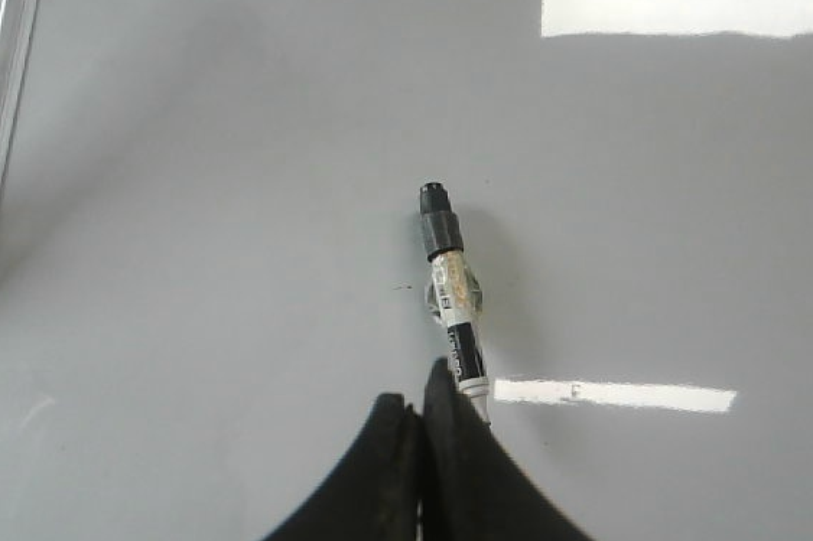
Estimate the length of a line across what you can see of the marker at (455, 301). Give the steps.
True size ≈ 2.5 cm
Endpoints: (432, 305), (479, 299)
Size in the image = √((479 - 432)² + (305 - 299)²) = 47 px
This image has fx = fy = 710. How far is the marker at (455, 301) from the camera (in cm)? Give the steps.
Depth = focal length × true size / size in the image = 710 × 2.5 / 47 = 37.8 cm
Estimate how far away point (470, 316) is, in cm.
35.3
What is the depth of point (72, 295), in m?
0.387
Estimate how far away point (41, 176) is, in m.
0.404
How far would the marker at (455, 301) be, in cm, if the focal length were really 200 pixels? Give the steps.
Depth = focal length × true size / size in the image = 200 × 2.5 / 47 = 10.6 cm
